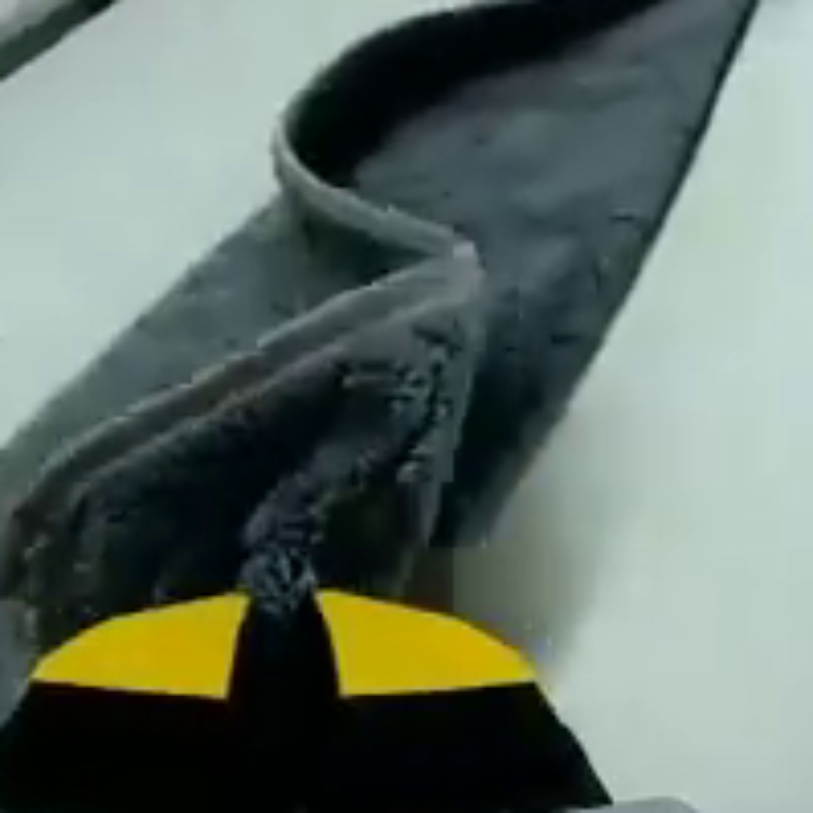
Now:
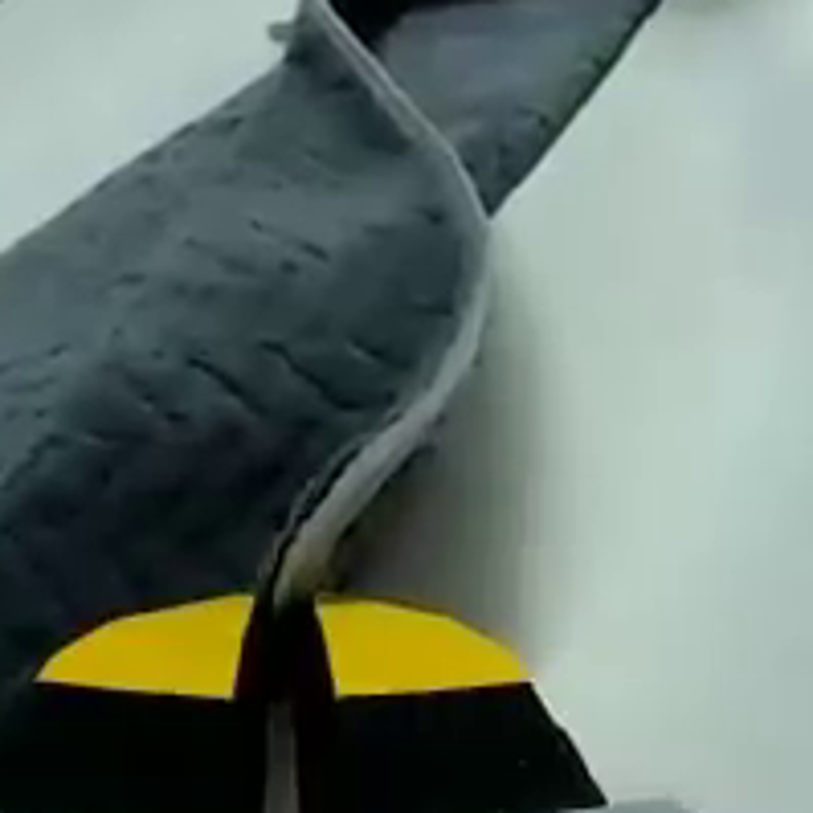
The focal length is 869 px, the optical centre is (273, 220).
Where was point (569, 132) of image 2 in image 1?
[674, 224]
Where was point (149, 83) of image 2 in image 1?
[183, 173]
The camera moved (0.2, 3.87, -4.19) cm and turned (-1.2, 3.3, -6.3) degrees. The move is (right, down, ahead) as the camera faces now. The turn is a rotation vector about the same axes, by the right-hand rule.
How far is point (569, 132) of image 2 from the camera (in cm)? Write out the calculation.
In image 1: (674, 224)
Lens distortion: too large to triangulate
Depth by eye ≈ 28.5 cm
